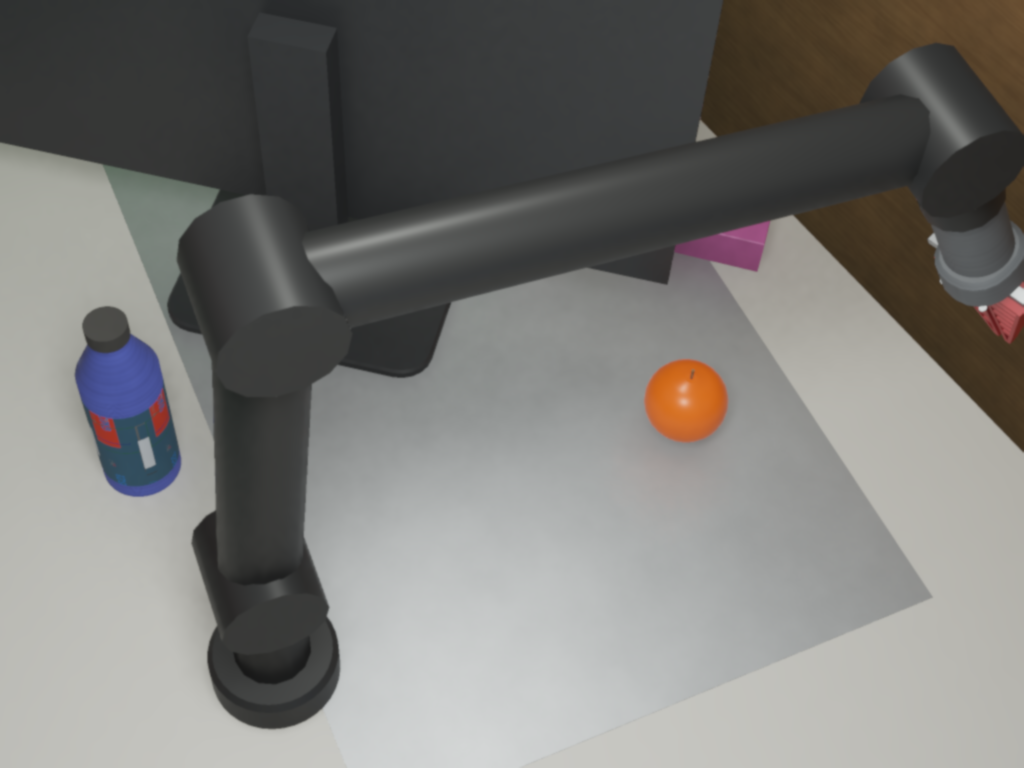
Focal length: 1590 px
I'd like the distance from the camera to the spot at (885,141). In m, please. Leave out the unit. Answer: 0.870
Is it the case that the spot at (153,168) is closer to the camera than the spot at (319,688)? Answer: no
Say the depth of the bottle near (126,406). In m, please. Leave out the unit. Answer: 1.090
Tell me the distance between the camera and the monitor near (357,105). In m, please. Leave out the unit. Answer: 1.137
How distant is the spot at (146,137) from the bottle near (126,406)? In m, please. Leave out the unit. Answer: 0.243
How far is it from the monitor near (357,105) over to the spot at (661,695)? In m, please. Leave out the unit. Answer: 0.469
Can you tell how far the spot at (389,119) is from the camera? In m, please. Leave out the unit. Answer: 1.140
